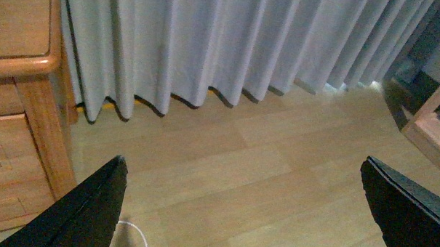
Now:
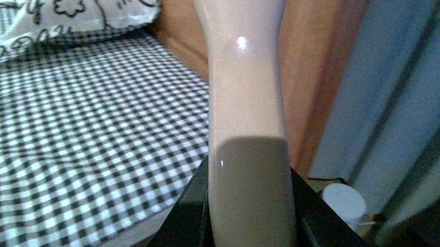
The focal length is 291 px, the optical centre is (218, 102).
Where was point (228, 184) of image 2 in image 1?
moved
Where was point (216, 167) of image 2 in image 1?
moved
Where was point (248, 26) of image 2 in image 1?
moved
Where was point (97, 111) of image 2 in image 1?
out of view
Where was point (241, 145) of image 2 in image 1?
moved
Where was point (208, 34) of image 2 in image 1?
moved
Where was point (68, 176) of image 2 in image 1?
out of view
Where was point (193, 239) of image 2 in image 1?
on the gripper
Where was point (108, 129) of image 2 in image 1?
out of view
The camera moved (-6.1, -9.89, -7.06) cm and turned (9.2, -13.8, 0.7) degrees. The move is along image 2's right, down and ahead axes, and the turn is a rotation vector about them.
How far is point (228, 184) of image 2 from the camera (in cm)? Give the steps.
Match in image 1: it moved, so can't triangulate
Estimated depth ≈ 7.3 cm
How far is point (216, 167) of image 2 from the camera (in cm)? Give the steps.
Match in image 1: it moved, so can't triangulate
Estimated depth ≈ 7.6 cm
